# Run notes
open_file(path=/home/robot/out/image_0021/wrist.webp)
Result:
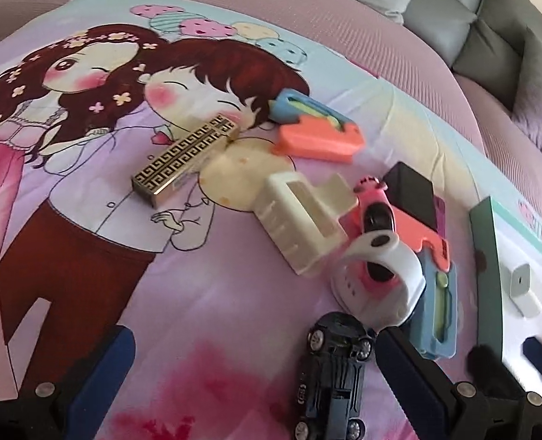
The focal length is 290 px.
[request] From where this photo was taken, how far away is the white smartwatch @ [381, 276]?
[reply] about 14.2 cm
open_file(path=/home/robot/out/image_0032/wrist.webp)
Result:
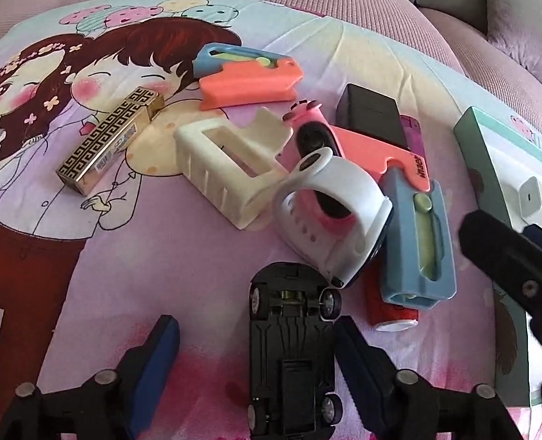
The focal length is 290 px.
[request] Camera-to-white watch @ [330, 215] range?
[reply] about 12.1 cm
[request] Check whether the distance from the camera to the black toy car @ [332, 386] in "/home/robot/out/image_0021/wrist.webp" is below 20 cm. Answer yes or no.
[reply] yes
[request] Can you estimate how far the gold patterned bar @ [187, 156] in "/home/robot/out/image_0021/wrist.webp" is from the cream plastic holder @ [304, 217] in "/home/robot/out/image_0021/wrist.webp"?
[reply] about 7.7 cm
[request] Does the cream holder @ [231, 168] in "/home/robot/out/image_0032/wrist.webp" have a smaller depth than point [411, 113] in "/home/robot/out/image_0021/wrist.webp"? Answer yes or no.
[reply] yes
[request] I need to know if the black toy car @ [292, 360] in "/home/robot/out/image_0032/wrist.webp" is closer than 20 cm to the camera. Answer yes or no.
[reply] yes
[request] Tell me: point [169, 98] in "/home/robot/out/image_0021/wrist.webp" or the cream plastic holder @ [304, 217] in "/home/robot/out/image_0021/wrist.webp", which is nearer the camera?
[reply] the cream plastic holder @ [304, 217] in "/home/robot/out/image_0021/wrist.webp"
